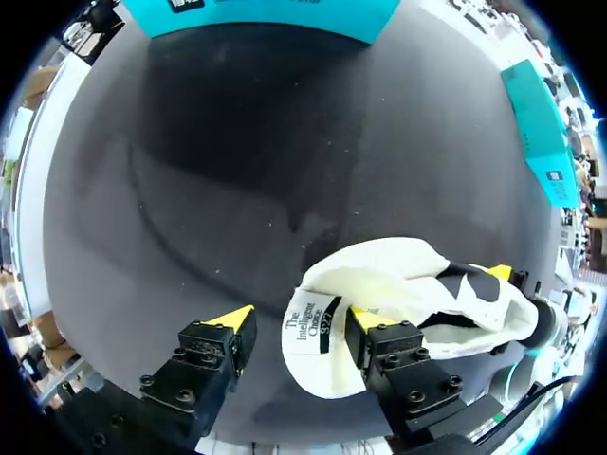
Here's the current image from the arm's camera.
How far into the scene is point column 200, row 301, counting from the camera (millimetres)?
176 millimetres
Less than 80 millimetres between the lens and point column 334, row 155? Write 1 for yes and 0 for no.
0
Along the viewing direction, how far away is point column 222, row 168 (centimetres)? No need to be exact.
17 centimetres
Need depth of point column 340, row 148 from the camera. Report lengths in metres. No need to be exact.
0.17 metres
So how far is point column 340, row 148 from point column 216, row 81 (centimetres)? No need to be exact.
16 centimetres
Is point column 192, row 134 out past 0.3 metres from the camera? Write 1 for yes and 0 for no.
0
